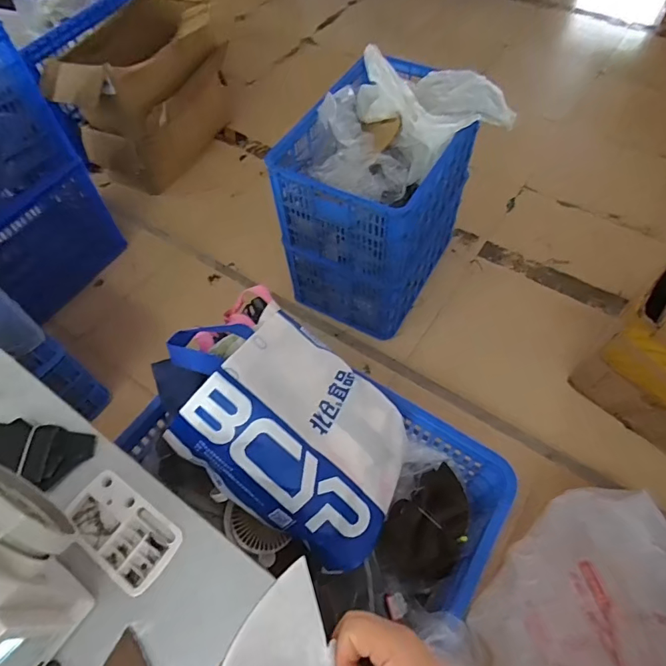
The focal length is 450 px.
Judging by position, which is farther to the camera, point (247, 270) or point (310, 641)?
point (247, 270)

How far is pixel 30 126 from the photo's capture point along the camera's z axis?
1.357 m

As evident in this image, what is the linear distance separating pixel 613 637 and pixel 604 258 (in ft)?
3.721

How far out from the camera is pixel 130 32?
179.7 cm

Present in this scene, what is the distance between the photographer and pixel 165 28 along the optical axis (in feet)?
5.941

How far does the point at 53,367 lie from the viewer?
1.175 metres

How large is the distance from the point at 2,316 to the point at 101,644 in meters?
0.843

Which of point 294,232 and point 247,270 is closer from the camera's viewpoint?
point 294,232

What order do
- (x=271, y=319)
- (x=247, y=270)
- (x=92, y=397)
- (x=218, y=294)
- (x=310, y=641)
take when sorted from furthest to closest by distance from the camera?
(x=247, y=270) > (x=218, y=294) > (x=92, y=397) > (x=271, y=319) > (x=310, y=641)

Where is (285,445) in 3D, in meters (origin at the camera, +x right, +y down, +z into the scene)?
(-0.065, 0.154, 0.621)

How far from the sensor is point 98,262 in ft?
5.894

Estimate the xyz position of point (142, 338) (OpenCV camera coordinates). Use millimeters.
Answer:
(-644, 19, 1532)

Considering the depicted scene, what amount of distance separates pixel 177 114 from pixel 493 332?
1506 millimetres

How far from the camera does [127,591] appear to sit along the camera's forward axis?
505mm

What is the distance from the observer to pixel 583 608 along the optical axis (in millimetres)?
1088

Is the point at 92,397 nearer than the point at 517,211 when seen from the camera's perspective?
Yes

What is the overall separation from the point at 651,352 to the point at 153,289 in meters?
1.535

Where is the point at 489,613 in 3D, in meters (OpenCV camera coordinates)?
(0.363, 0.649, 1.049)

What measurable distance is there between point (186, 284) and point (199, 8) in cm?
108.8

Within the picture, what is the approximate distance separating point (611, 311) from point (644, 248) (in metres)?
0.229

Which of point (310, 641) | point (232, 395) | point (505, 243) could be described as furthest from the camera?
point (505, 243)

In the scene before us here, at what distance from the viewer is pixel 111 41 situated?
180.1 centimetres

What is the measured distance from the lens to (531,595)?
1.082m
